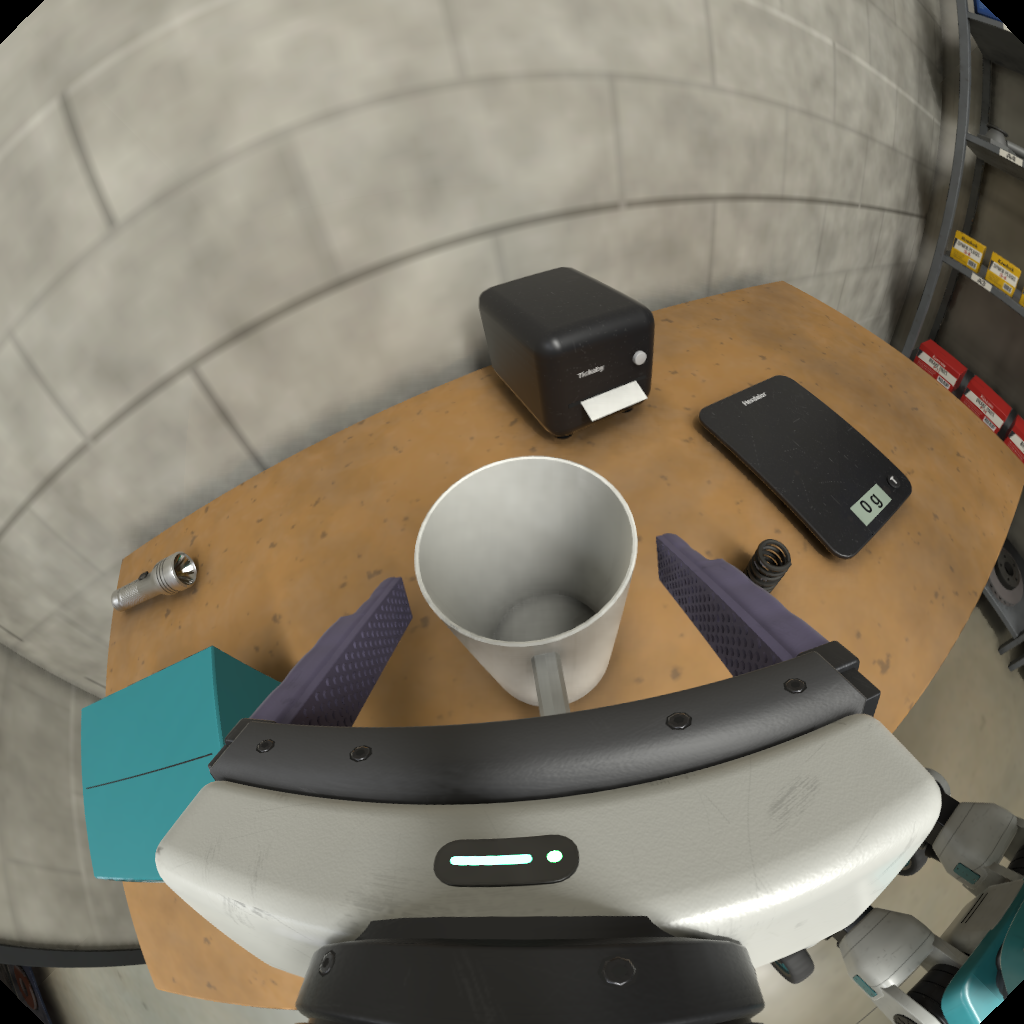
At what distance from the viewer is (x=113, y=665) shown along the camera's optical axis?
334 millimetres

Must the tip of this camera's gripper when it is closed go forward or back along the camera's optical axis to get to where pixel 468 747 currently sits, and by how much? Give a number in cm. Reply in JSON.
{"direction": "back", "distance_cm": 13.9}

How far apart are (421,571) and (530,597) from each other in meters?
0.16

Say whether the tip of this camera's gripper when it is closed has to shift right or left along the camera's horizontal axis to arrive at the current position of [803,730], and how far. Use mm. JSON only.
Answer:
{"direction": "right", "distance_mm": 39}

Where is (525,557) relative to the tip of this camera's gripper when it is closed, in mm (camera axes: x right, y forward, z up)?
(0, 77, 3)

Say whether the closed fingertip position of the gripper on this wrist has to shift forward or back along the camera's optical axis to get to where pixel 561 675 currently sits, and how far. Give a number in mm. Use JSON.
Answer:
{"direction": "back", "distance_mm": 46}

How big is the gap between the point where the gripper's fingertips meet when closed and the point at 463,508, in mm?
53

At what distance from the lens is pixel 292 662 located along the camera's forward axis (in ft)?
1.05

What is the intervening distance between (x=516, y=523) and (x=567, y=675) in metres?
0.10

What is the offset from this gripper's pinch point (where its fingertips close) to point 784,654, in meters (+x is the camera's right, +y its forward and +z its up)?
(0.059, -0.120, -0.002)

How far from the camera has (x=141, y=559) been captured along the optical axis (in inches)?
17.22

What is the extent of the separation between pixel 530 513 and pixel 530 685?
0.324 feet

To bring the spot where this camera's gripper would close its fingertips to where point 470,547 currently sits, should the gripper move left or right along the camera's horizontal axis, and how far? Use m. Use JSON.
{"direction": "left", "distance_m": 0.034}

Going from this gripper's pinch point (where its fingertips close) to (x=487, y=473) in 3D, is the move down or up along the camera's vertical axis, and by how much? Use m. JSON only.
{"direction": "up", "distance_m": 0.054}

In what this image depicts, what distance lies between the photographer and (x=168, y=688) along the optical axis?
18.8 cm

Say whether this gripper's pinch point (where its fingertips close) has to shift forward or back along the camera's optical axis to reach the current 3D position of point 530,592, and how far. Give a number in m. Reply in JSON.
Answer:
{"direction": "forward", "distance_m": 0.115}

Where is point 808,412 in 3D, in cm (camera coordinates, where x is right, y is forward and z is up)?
(33.5, 38.1, 11.2)

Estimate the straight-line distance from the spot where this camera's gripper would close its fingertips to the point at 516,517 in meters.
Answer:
0.05

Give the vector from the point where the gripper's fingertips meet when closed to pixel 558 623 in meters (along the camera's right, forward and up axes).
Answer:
(0.026, 0.104, -0.051)

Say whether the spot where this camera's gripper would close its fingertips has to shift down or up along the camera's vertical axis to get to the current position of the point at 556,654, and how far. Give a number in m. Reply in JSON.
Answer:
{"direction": "down", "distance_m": 0.025}
